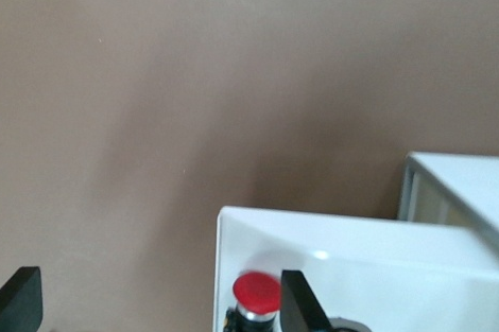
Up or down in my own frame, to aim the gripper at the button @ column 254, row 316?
Down
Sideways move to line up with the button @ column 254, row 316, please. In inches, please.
Right by 2.2in
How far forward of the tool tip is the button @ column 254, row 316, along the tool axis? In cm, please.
11.8cm
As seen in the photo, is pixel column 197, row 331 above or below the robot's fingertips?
Below
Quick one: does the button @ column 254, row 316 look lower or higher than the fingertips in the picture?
Lower
